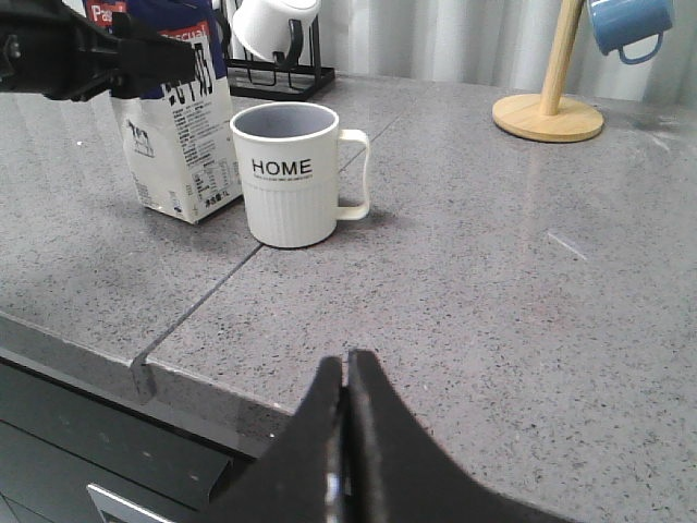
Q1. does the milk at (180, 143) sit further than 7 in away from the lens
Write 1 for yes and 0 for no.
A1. 1

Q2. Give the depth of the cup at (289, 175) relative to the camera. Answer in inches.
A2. 15.7

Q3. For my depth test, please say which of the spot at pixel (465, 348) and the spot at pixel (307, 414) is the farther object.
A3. spot at pixel (465, 348)

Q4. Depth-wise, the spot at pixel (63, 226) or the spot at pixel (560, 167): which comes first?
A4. spot at pixel (63, 226)

